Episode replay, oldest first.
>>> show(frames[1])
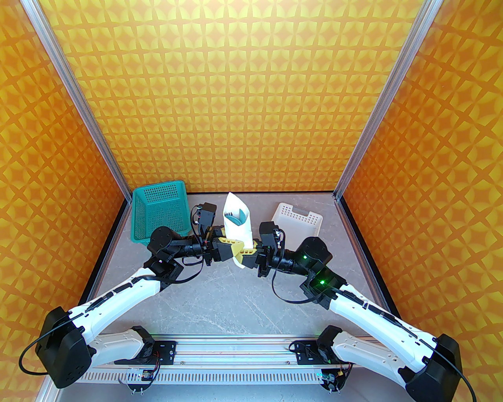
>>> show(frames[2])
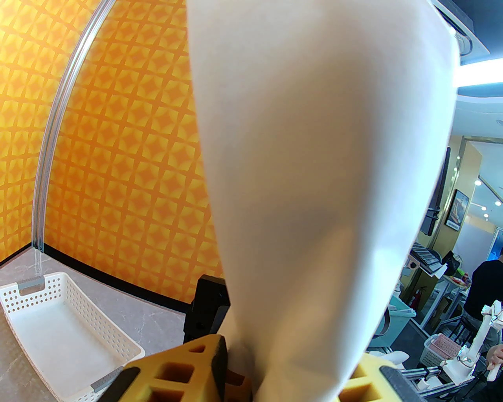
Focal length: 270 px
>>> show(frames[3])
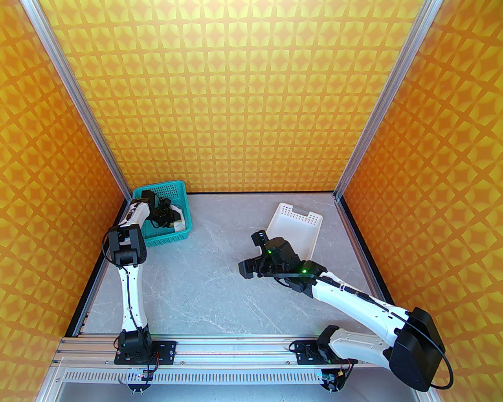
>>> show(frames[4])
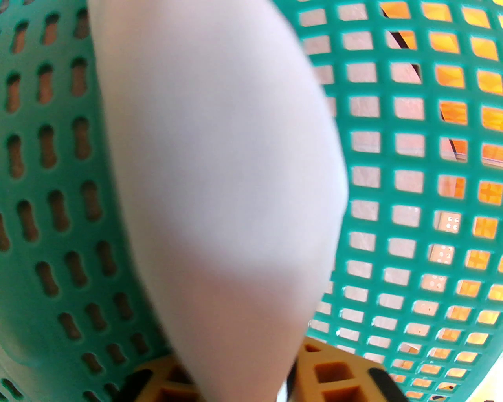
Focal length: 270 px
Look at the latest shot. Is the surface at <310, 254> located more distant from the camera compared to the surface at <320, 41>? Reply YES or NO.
NO

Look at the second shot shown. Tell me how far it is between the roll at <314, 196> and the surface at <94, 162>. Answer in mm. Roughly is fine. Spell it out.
seven hundred thirty-three millimetres

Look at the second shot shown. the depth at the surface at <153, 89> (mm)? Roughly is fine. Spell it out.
five hundred ninety millimetres

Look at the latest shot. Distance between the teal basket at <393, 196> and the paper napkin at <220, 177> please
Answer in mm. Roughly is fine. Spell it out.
fifty-two millimetres

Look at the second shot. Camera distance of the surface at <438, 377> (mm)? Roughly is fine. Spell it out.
five hundred ninety millimetres

